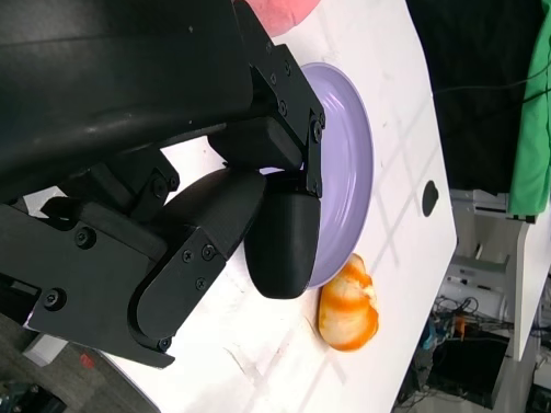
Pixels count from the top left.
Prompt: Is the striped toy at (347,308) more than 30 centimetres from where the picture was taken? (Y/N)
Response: Y.

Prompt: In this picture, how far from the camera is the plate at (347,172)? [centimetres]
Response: 48.2

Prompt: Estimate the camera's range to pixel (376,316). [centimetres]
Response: 49.2

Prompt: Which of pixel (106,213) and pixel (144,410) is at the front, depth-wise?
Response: pixel (106,213)

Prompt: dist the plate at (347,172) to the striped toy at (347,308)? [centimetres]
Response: 14.7

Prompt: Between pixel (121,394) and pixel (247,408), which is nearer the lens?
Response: pixel (247,408)

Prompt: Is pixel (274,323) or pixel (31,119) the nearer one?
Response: pixel (31,119)

